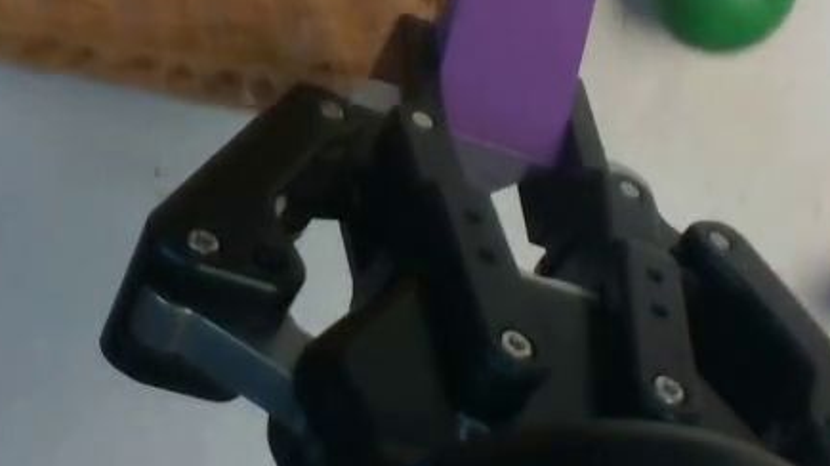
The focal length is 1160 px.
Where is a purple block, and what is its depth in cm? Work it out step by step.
Position in the image: (518, 20)
Edges: (444, 54), (574, 83)
Apparent span = √((574 - 444)² + (83 - 54)²) = 133 px
Physical span ≈ 2.5 cm
Distance = focal length · physical span / apparent span = 1160 · 2.5 / 133 = 21.8 cm
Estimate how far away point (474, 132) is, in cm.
21.5
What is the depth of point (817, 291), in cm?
44.4
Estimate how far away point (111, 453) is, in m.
0.489
